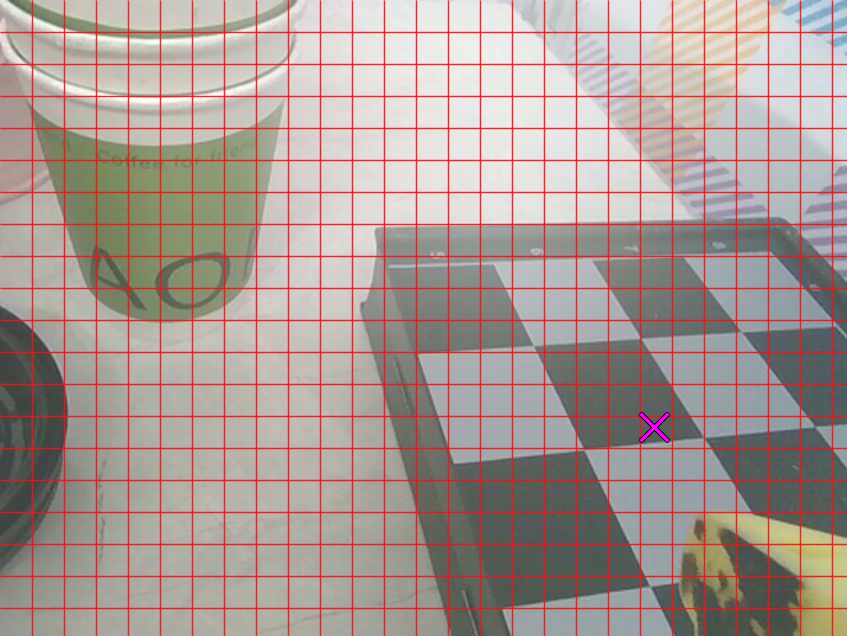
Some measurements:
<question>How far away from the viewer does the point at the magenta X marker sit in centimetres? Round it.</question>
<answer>21</answer>
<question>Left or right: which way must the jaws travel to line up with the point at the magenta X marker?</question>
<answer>right</answer>
